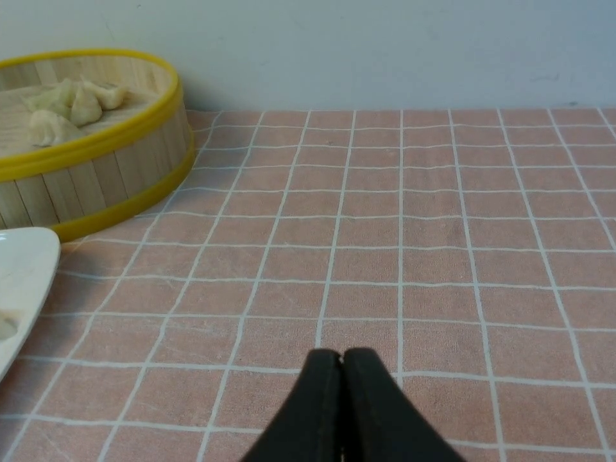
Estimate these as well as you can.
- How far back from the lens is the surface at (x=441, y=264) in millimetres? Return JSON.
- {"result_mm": 368}
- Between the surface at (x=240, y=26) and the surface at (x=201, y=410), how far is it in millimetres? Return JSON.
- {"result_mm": 398}
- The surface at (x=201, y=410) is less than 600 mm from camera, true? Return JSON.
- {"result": true}
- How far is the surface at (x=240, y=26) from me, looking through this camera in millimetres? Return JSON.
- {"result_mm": 568}
